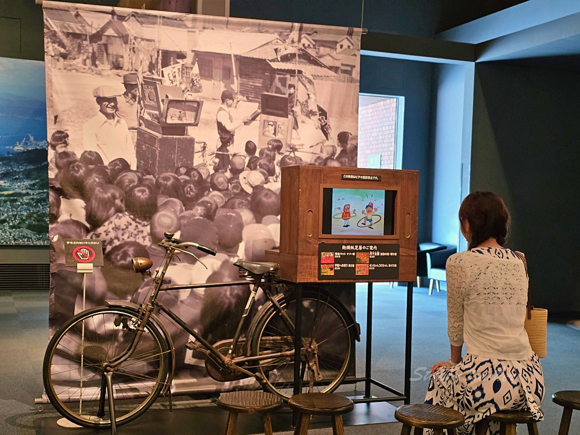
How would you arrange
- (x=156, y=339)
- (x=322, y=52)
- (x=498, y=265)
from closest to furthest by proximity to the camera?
(x=498, y=265) < (x=156, y=339) < (x=322, y=52)

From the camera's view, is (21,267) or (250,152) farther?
(21,267)

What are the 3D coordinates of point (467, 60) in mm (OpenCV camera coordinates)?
(2365, -2102, 8875)

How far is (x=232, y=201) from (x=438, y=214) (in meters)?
7.22

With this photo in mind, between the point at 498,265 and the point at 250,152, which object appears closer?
the point at 498,265

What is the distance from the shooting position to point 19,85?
9.67m

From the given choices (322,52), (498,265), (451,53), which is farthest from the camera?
(451,53)

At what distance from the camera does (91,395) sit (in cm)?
420

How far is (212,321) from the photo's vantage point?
4.50m

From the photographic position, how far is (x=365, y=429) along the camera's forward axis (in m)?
3.90

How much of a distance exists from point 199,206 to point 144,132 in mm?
601

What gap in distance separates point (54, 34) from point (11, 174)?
627 cm

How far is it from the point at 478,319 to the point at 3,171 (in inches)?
343

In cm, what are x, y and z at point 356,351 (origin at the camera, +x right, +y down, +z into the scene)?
(61, 123, 610)

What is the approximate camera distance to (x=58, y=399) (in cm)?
379

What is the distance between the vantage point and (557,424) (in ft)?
13.3

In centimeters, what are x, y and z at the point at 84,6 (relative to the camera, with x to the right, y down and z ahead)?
(-127, -131, 412)

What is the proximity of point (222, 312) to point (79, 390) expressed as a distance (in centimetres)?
103

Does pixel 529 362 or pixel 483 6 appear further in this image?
pixel 483 6

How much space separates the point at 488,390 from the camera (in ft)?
8.42

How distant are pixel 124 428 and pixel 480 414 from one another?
215 cm

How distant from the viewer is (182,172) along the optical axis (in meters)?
4.39

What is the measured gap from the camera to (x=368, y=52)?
836 cm
